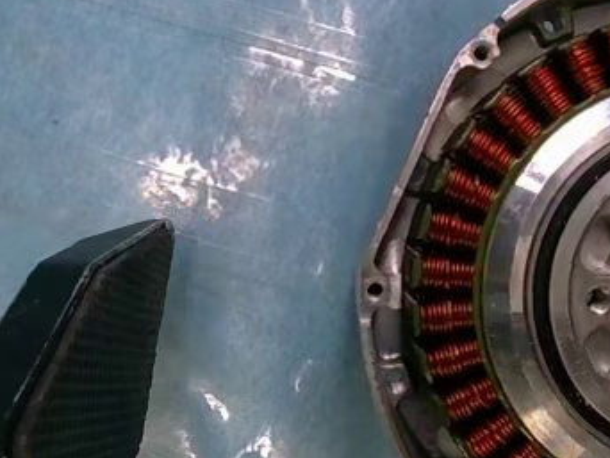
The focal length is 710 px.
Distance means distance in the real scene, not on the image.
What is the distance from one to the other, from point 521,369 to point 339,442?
0.123 feet

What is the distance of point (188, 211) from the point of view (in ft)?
0.391

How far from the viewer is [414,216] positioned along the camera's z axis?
0.334 ft

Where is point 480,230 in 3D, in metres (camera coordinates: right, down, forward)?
(0.025, 0.000, 0.100)

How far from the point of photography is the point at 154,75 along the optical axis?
0.386 ft

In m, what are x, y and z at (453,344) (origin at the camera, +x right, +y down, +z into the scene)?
(0.022, 0.017, 0.102)

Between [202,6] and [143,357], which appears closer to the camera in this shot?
[143,357]

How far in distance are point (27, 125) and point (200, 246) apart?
3.5cm

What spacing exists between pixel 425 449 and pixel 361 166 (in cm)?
4.6

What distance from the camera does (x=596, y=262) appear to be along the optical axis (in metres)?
0.100

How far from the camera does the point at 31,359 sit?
67 mm

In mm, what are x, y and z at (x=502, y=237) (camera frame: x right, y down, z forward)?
(28, 1, 99)

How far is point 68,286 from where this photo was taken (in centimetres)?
7.5

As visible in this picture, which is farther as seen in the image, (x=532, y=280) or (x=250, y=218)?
(x=250, y=218)

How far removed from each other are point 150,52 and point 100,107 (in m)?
0.012

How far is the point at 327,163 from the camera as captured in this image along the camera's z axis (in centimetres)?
11.9

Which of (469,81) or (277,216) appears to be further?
(277,216)

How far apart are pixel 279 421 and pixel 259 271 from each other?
2.6 centimetres

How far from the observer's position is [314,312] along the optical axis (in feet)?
0.398

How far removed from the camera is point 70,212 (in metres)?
0.118

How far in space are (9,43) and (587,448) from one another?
0.359ft
